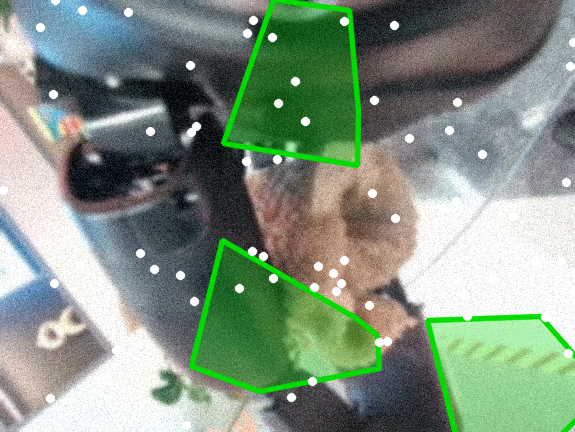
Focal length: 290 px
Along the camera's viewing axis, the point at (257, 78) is 51 mm out.
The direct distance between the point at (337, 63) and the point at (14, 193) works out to 1912 mm.
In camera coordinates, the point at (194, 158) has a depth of 55 mm.
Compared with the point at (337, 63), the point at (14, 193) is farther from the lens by 1339 mm.
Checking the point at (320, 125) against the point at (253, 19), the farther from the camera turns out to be the point at (320, 125).
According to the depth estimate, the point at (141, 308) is 68 mm from the camera.
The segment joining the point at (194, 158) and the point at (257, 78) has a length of 19 mm.
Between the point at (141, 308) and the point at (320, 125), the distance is 61 mm.
